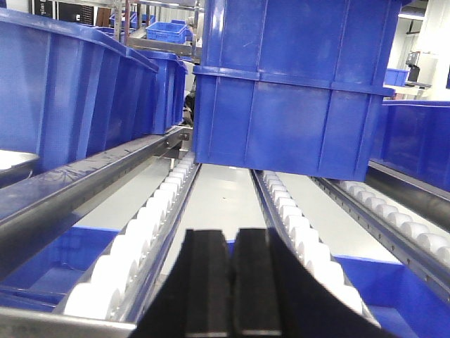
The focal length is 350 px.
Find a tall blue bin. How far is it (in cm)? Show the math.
Position in the image: (295, 120)
Edge pixels: (195, 68), (392, 92)
Size in the image = √((392 − 195)² + (92 − 68)²) = 198 px
Actual size ≈ 32.3 cm
Depth = focal length × actual size ÷ size in the image = 350 × 32.3 ÷ 198 = 57.1 cm
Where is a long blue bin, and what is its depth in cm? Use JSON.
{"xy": [78, 84], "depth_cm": 38.5}
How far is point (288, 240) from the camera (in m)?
0.37
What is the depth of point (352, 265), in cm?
100.5
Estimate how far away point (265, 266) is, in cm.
9.3
